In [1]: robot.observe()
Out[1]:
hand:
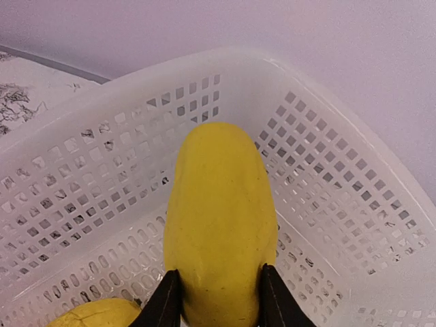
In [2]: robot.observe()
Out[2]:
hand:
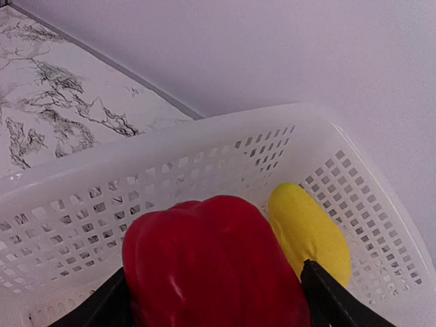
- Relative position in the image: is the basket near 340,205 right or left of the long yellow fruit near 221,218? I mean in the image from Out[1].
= right
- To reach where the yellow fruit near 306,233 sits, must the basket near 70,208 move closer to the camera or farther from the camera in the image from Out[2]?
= farther
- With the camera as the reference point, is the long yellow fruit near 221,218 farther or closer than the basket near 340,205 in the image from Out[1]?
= closer
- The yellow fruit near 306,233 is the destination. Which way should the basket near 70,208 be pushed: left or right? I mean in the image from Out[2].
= right
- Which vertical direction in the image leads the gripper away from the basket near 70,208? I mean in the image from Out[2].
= down
